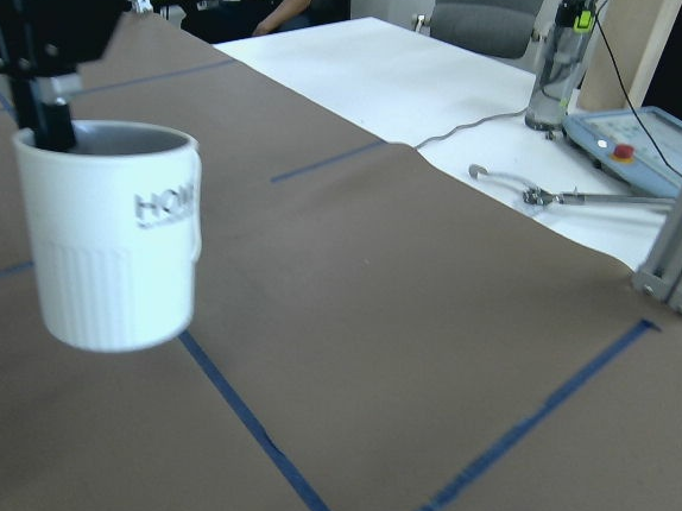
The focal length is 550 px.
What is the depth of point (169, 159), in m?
0.279
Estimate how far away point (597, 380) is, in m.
0.439
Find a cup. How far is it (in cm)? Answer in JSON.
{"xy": [112, 203], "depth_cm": 27.3}
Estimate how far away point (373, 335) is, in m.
0.473
